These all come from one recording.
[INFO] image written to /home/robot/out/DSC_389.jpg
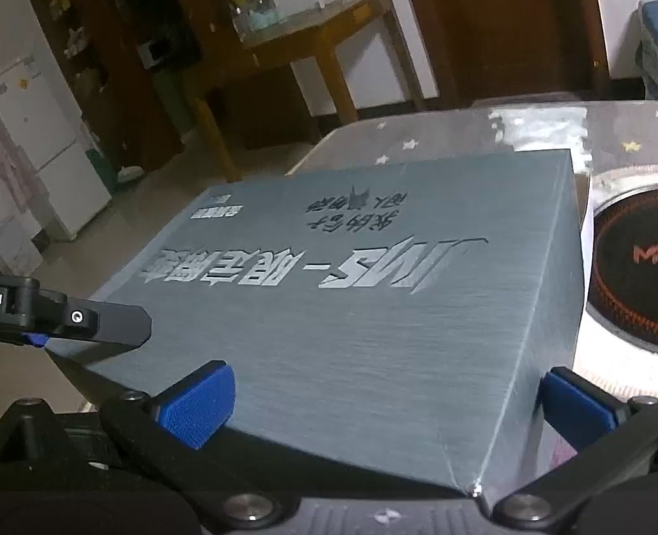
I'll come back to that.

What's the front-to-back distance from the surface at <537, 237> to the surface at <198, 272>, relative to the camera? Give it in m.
0.07 m
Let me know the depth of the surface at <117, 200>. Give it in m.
3.52 m
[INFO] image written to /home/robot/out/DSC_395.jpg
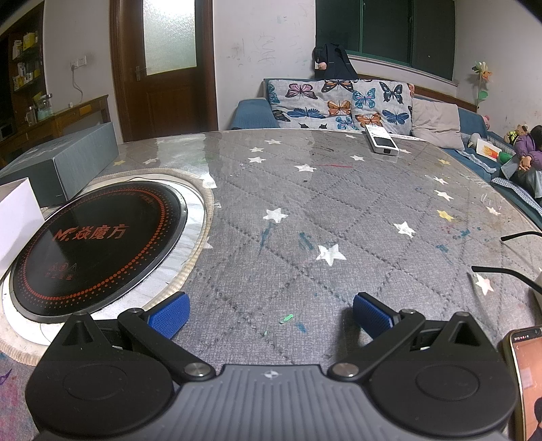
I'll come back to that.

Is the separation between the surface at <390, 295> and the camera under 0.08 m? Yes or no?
no
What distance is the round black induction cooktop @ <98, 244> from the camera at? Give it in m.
0.21 m
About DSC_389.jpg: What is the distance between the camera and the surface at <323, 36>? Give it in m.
1.51 m
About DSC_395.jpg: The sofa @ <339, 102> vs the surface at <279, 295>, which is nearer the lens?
the surface at <279, 295>
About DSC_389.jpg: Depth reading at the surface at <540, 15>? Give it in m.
1.89 m
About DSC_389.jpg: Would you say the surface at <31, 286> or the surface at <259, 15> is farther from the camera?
the surface at <259, 15>
